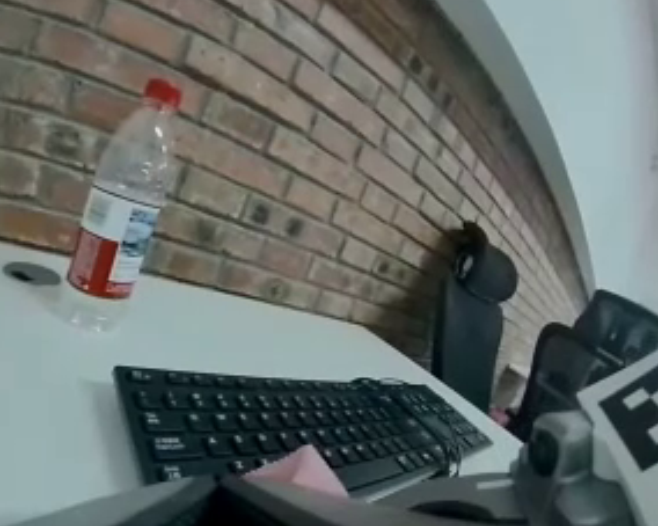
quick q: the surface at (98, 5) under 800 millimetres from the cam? Yes.
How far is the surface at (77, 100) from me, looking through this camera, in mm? Depth: 350 millimetres.
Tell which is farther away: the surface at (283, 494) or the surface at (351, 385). That would be the surface at (351, 385).
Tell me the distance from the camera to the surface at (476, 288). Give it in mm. The surface at (476, 288) sits about 915 millimetres away.
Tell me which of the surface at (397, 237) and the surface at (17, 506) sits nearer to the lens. The surface at (17, 506) is nearer.
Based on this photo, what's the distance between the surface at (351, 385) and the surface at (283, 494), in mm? Close to 286 millimetres.
